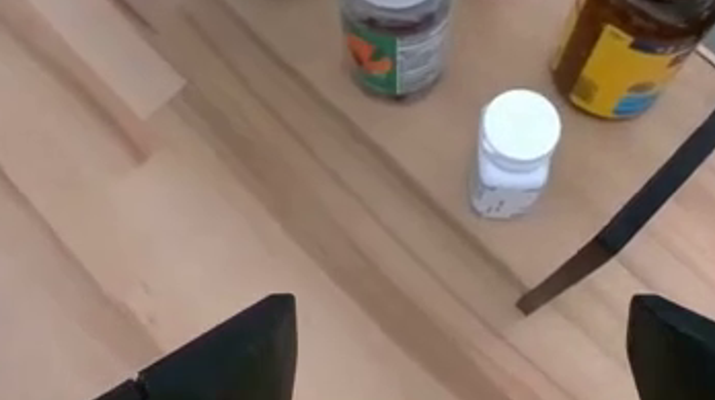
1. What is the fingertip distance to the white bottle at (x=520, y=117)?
23.9 centimeters from the fingertips.
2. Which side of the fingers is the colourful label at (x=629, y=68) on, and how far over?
My estimate is 10.9 centimeters to the right.
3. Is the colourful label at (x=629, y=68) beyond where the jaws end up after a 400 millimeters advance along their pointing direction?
no
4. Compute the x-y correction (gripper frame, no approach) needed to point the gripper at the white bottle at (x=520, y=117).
The gripper should go 4.6 centimeters to the right and 2.2 centimeters down.
